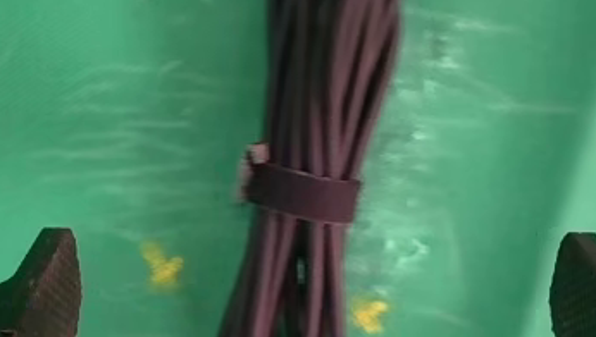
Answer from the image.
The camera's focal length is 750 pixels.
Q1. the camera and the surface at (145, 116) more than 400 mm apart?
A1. no

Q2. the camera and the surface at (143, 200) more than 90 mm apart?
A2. yes

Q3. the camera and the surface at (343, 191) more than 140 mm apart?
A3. yes

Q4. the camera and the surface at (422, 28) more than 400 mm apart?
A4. no

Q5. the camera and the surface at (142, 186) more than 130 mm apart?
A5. yes

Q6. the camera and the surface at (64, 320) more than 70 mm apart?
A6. yes

